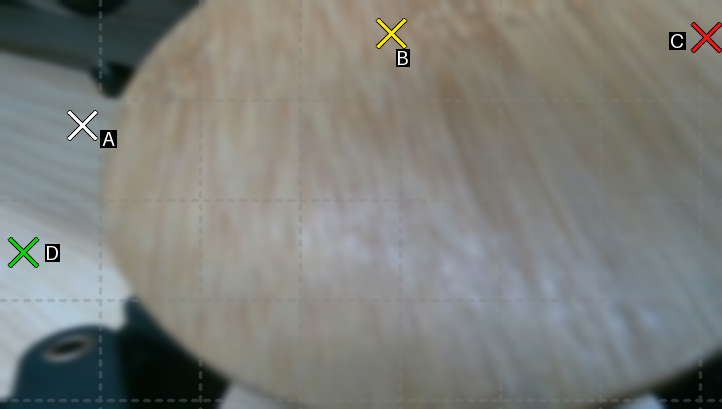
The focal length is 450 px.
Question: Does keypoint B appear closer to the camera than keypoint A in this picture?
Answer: yes

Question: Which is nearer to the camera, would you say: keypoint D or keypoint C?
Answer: keypoint C

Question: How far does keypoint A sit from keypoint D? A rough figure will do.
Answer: 0.06 metres

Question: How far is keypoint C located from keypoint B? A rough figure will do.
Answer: 0.03 metres

